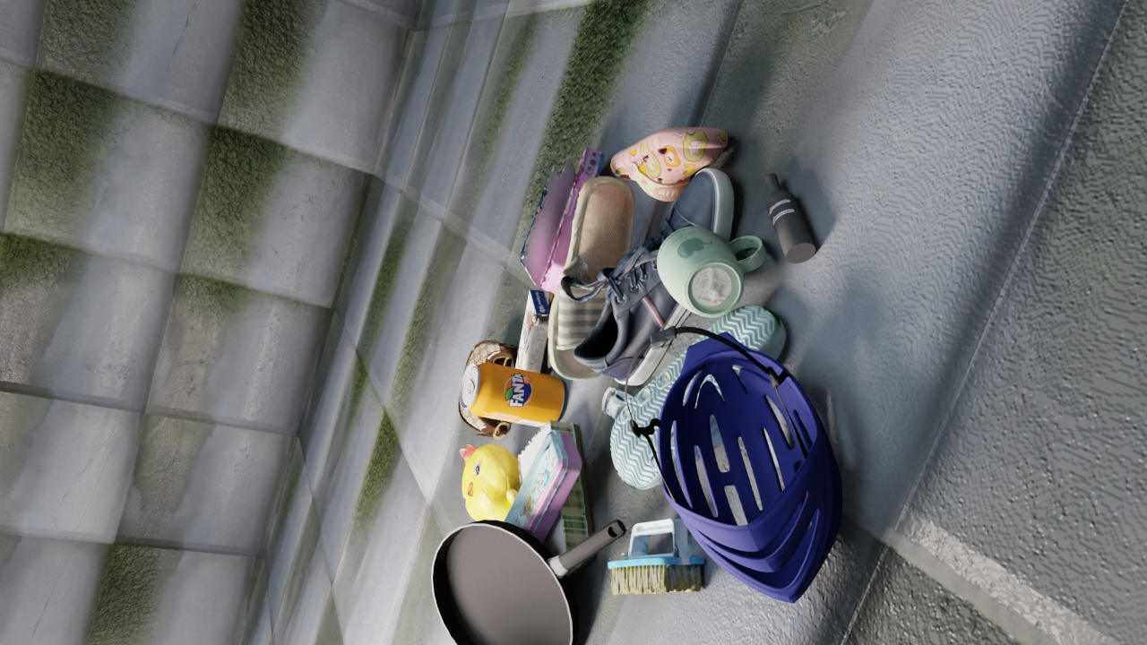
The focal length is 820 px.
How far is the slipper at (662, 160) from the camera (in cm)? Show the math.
Edge pixels: (628, 180), (722, 129)
Actual span across the view ≈ 13.3 cm
Span in the image = √((722 - 628)² + (180 - 129)²) = 107 px
Depth = focal length · actual span / span in the image = 820 · 13.3 / 107 = 101.9 cm
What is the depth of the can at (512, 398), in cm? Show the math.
Edge pixels: (460, 387), (565, 403)
Actual span across the view ≈ 15.6 cm
Span in the image = √((565 - 460)² + (403 - 387)²) = 106 px
Depth = focal length · actual span / span in the image = 820 · 15.6 / 106 = 120.7 cm
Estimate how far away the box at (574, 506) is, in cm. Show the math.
Edge pixels: (547, 423), (564, 550)
Actual span across the view ≈ 17.6 cm
Span in the image = √((564 - 547)² + (550 - 423)²) = 128 px
Depth = focal length · actual span / span in the image = 820 · 17.6 / 128 = 112.8 cm
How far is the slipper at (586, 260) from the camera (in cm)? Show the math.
Edge pixels: (617, 177), (565, 379)
Actual span across the view ≈ 27.4 cm
Span in the image = √((617 - 565)² + (379 - 177)²) = 209 px
Depth = focal length · actual span / span in the image = 820 · 27.4 / 209 = 107.5 cm
